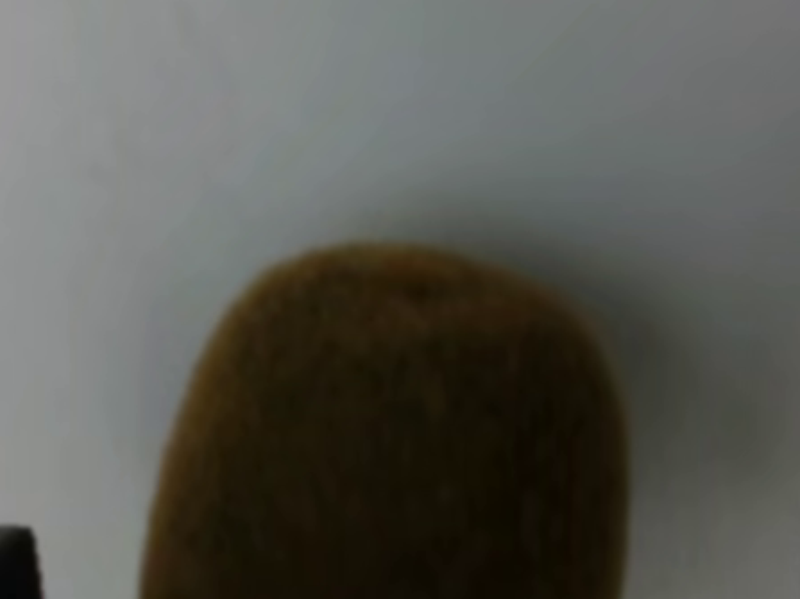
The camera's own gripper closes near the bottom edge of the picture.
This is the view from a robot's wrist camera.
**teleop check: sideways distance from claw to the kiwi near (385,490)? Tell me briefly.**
About 0.5 cm left.

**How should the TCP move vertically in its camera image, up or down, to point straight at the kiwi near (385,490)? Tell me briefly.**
Shift up, then it points at the kiwi near (385,490).

